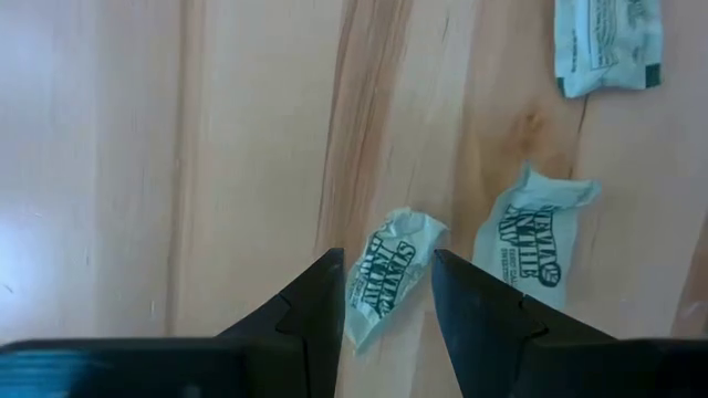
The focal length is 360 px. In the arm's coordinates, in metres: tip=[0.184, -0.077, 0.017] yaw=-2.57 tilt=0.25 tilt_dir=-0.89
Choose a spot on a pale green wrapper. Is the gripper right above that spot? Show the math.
Pale green wrapper: at (389, 266)
Going straight down, the gripper lands at: (387, 253)
Offset right in the picture: about 0.000 m
Offset up in the picture: about -0.005 m
Picture right, in the arm's axes = (cos(yaw), sin(yaw)) = (cos(-2.57), sin(-2.57)) = (-0.841, -0.541)
Picture up, in the arm's axes = (-sin(yaw), cos(yaw)) = (0.541, -0.841)
Move = offset right * picture right + offset up * picture up = 0.000 * (-0.841, -0.541) + (-0.005) * (0.541, -0.841) = (-0.003, 0.004) m
New position = tip + move = (0.184, -0.077) + (-0.003, 0.004) = (0.181, -0.073) m
Distance to move = sqrt((-0.003)^2 + 0.004^2) = 0.005 m
Lined up (within 0.02 m)? 0.005 < 0.02, so yes
